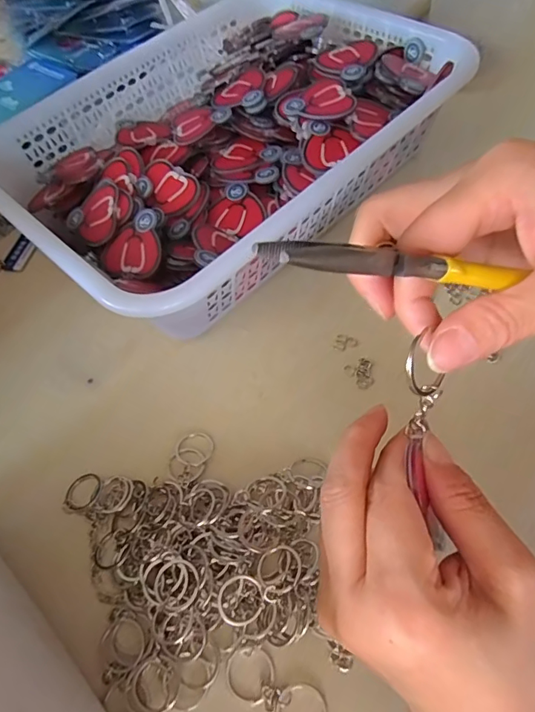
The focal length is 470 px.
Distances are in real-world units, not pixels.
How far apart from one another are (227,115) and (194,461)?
11.46 inches

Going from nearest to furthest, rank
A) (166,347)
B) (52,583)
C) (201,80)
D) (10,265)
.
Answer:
1. (52,583)
2. (166,347)
3. (10,265)
4. (201,80)

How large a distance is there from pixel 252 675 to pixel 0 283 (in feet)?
1.174

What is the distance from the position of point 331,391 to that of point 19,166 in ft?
1.056

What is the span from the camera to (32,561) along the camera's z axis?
271 mm

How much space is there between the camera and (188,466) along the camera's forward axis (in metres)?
0.299

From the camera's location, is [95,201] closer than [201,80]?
Yes

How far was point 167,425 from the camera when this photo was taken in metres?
0.318

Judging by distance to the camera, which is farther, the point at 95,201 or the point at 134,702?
the point at 95,201

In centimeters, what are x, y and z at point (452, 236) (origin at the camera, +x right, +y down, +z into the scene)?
(6.1, -3.9, 15.6)

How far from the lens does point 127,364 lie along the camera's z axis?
34.5 centimetres

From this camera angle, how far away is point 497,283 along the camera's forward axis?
0.157m

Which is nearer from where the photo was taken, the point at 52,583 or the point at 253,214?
the point at 52,583

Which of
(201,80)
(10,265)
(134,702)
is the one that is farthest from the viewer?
(201,80)

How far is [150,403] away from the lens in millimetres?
331

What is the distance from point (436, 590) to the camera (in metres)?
0.145

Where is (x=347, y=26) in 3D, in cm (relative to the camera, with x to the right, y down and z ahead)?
(7.3, -30.4, 44.1)

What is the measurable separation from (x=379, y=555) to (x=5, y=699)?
0.415ft

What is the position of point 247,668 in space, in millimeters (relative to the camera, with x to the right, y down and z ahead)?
(-10, 159, 239)

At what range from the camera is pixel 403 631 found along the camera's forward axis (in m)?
0.139

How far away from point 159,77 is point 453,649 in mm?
496

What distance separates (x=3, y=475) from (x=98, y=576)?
94mm

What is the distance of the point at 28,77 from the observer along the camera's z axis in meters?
0.509
